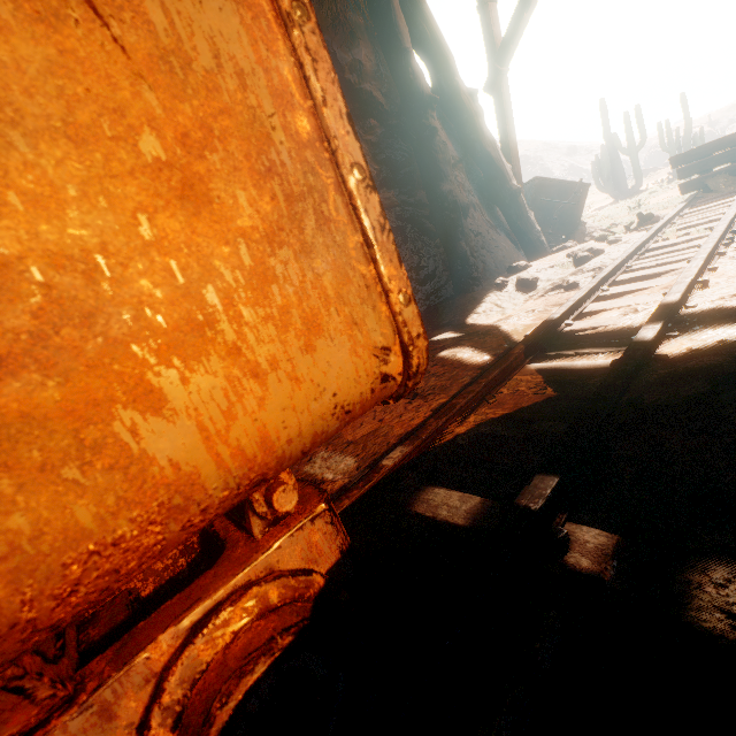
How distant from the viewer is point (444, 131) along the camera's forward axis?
519 cm

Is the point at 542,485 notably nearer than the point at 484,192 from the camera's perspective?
Yes

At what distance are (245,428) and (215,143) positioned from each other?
379 mm

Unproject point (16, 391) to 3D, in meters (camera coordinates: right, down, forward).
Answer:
(-0.34, 0.02, 0.36)

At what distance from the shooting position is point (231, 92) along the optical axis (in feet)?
1.64

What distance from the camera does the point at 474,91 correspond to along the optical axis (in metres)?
5.05

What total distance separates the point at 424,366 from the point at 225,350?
0.38 meters

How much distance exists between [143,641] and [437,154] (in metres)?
5.25

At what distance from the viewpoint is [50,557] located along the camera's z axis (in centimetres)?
37

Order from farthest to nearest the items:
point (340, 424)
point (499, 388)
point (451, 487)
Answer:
point (499, 388), point (451, 487), point (340, 424)

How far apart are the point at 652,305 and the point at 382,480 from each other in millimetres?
2282

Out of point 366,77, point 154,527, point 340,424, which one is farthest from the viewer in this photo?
point 366,77

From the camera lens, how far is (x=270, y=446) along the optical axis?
1.73ft

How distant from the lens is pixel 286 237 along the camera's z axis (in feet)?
1.77

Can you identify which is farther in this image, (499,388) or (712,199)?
(712,199)

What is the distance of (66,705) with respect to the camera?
1.88 feet

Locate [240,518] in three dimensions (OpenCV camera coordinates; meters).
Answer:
(-0.30, 0.36, 0.87)

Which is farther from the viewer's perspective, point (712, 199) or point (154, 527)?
point (712, 199)

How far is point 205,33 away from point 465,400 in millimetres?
1870

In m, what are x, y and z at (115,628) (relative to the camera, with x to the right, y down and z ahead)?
(-0.54, 0.56, 0.79)

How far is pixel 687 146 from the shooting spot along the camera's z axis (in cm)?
1844

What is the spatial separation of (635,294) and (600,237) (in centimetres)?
329

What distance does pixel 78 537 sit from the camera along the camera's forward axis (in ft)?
1.26
